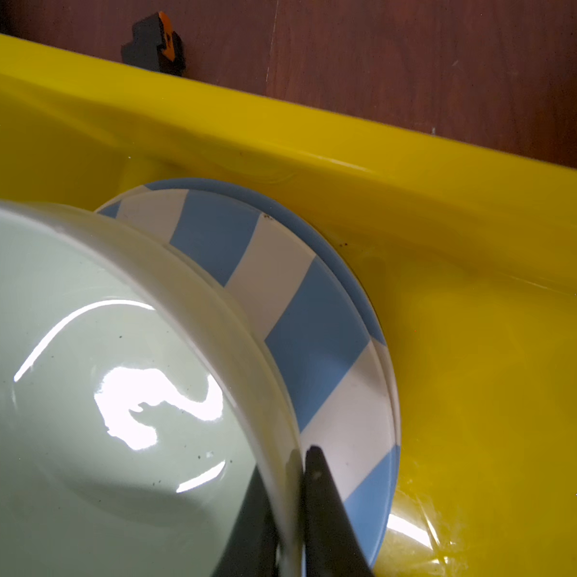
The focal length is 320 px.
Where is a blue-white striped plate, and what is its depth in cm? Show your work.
Pixel: (278, 267)
Edge pixels: (177, 179), (397, 466)
Apparent size = sqrt((397 - 177)**2 + (466 - 179)**2) = 362 px
True size ~ 14.6 cm
Depth = focal length * true size / apparent size = 320 * 14.6 / 362 = 12.9 cm
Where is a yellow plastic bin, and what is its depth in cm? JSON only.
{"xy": [570, 295], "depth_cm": 14.4}
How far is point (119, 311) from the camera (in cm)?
11.3
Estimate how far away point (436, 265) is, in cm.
16.0
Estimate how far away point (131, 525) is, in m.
0.121
